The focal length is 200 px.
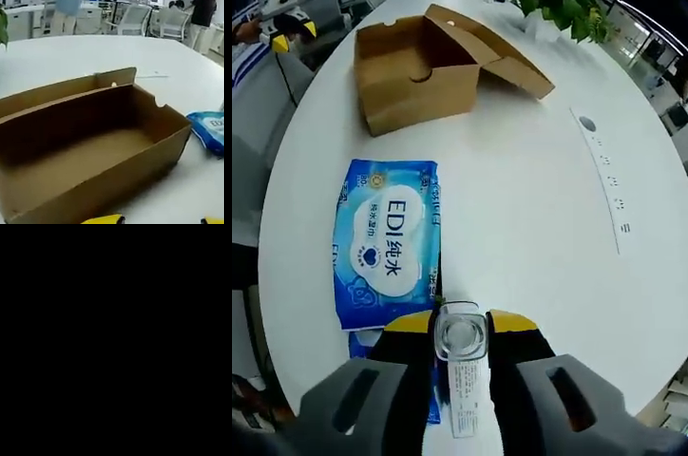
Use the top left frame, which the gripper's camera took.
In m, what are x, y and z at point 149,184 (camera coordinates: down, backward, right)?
(0.117, -0.297, 0.058)

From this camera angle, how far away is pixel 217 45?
3.936m

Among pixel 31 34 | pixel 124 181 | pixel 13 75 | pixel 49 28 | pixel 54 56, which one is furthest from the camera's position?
pixel 31 34

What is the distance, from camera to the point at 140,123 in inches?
15.44

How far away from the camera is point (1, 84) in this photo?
550mm

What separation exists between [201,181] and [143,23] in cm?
269.9

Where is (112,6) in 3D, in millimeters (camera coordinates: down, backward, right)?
(-1969, -3338, -108)

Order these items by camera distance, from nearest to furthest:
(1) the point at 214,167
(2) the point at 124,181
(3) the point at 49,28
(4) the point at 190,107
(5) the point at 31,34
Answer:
1. (2) the point at 124,181
2. (1) the point at 214,167
3. (4) the point at 190,107
4. (3) the point at 49,28
5. (5) the point at 31,34

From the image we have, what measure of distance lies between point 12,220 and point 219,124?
0.427 m

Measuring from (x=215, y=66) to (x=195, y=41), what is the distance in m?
2.763

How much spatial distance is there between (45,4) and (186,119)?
3019mm

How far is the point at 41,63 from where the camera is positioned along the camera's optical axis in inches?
27.00

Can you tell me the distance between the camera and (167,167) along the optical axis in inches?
12.38

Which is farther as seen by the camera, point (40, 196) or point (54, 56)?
point (54, 56)

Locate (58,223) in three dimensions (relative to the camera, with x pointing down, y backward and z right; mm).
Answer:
(127, -201, -71)

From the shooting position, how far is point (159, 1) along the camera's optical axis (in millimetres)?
3266

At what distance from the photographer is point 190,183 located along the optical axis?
0.298 m

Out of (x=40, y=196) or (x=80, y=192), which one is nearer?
(x=80, y=192)

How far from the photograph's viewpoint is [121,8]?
10.311ft

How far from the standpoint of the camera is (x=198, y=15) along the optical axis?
2860mm

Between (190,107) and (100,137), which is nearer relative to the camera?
(100,137)

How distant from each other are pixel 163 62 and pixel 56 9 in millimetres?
2295

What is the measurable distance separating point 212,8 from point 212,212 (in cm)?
355.2
